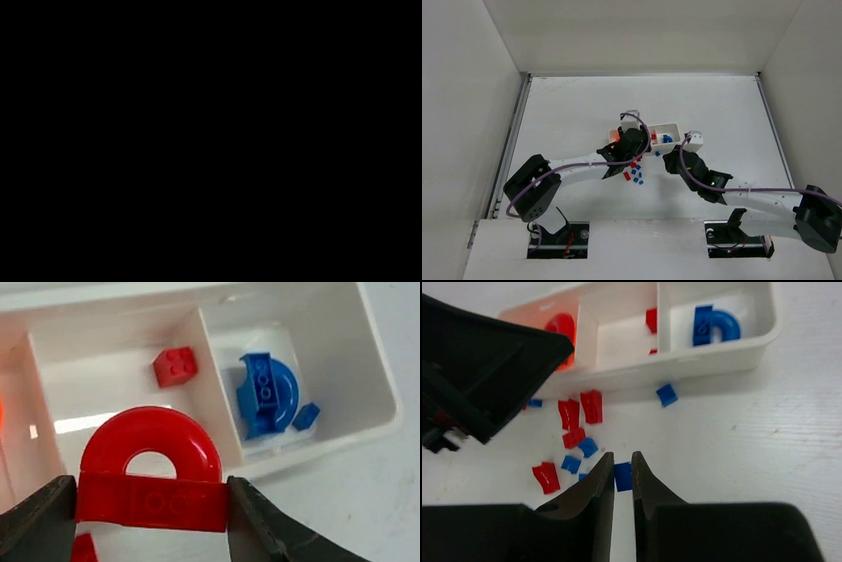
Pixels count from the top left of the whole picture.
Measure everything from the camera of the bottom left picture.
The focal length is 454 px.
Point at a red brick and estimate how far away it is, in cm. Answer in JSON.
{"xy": [174, 367], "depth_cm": 24.1}
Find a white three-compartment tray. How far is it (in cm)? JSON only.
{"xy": [360, 327], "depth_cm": 24.9}
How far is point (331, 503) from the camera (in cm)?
29.1
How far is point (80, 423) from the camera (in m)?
0.24
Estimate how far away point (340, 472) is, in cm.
29.7
